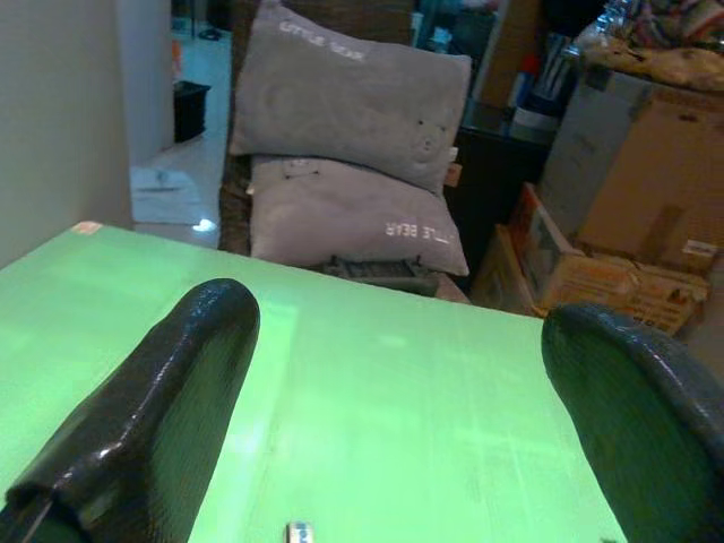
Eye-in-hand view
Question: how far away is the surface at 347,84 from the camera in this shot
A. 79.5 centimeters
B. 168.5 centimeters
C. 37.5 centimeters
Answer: A

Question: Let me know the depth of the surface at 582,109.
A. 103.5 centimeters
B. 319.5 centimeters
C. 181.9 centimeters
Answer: A

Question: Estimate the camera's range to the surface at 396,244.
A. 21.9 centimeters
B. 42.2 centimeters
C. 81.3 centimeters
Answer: C

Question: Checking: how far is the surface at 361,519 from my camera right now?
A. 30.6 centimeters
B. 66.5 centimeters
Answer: A

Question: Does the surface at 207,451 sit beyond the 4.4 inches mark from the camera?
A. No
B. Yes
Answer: A

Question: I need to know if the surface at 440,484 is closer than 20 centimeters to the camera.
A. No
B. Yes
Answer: A

